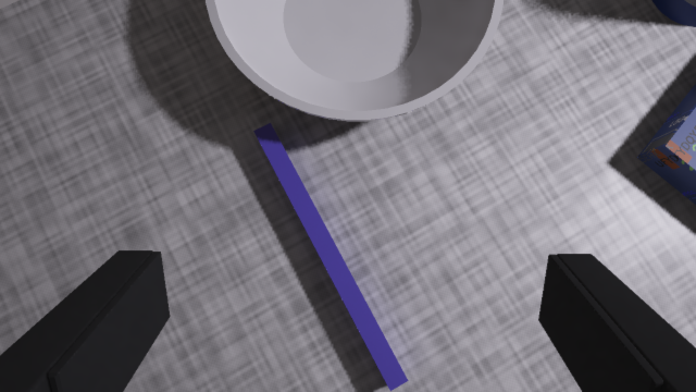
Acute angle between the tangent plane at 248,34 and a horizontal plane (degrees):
47
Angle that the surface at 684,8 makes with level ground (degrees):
90
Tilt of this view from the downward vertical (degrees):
11
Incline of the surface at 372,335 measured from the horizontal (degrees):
0
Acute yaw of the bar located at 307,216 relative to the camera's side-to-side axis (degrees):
62
